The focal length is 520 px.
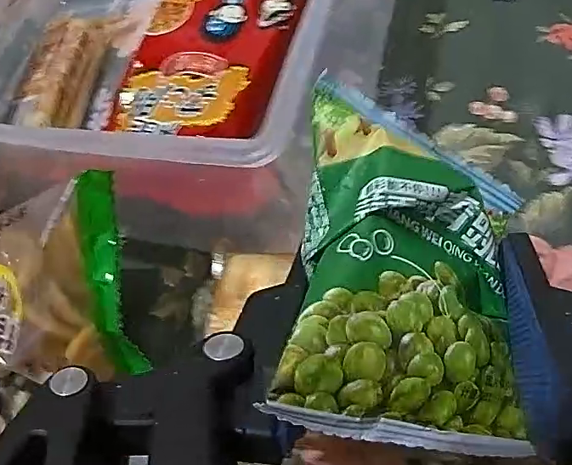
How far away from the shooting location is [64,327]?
0.467 feet

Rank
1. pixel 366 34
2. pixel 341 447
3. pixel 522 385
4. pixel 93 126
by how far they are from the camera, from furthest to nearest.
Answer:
pixel 93 126, pixel 366 34, pixel 341 447, pixel 522 385

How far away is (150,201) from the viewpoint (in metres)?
0.151

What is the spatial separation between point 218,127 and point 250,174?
2.32 inches

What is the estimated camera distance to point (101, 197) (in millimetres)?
142

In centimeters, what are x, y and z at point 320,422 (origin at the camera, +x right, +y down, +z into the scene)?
(0.4, 2.9, 7.7)

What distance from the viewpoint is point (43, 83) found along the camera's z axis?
229mm

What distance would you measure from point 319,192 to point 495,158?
8.5 cm

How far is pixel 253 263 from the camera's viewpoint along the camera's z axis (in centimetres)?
14.2

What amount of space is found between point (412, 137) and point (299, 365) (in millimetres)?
52

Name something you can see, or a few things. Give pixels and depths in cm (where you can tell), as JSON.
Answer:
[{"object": "clear green-edged snack bag", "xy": [12, 290]}, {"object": "crumpled green pea packet", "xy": [403, 315], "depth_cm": 8.5}, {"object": "cracker packet", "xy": [63, 69], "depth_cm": 23.1}, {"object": "box", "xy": [335, 35]}, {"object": "red packet", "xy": [199, 69], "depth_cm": 18.7}]

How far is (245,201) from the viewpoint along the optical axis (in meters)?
0.130

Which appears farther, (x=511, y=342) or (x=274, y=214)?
(x=274, y=214)

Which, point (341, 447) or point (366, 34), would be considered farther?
point (366, 34)

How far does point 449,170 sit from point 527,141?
0.076 metres

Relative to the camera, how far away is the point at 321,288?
90 millimetres

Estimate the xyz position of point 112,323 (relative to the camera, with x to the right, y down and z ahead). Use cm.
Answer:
(-5.1, 2.8, 14.7)

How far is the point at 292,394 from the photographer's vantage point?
78 millimetres
